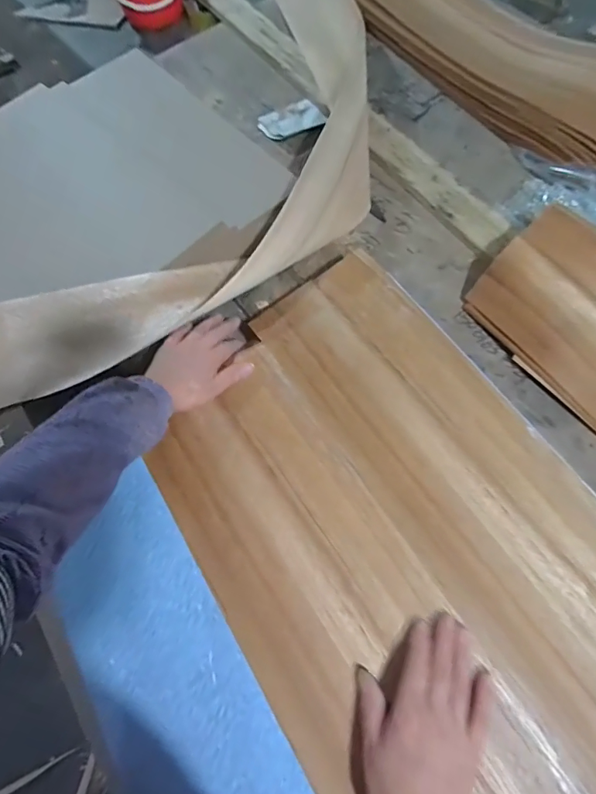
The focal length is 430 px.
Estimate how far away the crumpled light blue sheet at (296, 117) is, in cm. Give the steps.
Endpoints: (260, 131), (319, 109)
Real size ≈ 12.0 cm
Size in the image = √((319 − 260)² + (131 − 109)²) = 63 px
Depth = focal length × real size / size in the image = 430 × 12.0 / 63 = 81.9 cm
